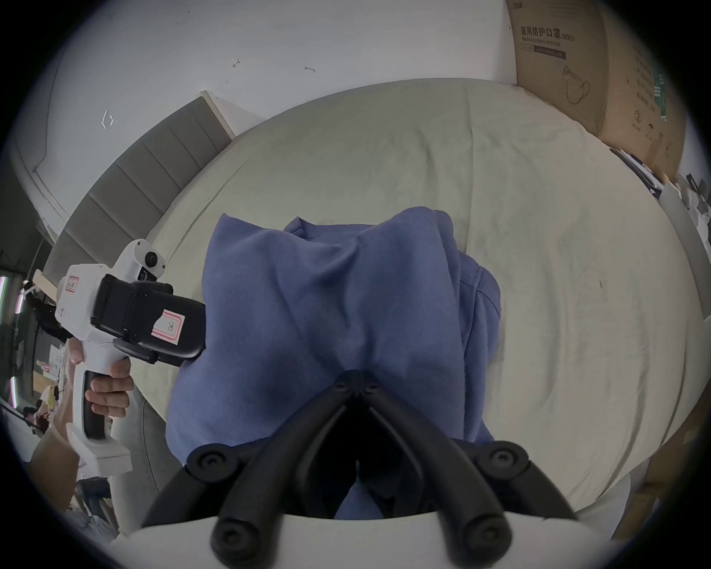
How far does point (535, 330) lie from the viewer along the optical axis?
10.1 centimetres

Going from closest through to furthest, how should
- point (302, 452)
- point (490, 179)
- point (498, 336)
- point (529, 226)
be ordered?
point (302, 452) < point (498, 336) < point (529, 226) < point (490, 179)

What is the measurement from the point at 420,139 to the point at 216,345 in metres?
0.330

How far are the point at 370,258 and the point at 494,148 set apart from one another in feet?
0.811

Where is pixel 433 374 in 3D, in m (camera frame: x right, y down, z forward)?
(0.039, 0.044, 0.093)

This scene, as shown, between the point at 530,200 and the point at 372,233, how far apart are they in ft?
0.551

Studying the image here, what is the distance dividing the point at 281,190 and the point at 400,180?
166 mm

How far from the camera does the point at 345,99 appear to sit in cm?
52.8

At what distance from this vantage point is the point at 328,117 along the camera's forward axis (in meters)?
0.432

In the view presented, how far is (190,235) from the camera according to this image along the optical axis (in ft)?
1.039

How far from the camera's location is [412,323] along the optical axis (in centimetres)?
10.5

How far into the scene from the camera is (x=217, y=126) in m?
0.762

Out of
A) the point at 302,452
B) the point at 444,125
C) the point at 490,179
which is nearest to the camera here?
the point at 302,452

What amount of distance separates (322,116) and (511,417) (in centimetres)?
67.0

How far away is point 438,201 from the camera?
175 mm

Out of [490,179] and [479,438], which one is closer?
[479,438]

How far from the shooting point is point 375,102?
41.2cm

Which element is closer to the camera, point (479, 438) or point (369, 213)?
point (479, 438)

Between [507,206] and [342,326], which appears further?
[507,206]

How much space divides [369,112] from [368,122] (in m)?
0.080

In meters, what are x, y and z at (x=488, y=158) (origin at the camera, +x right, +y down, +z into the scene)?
(0.160, -0.152, 0.191)

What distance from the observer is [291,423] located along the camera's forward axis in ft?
0.199

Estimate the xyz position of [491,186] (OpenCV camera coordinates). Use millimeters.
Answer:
(137, -99, 168)
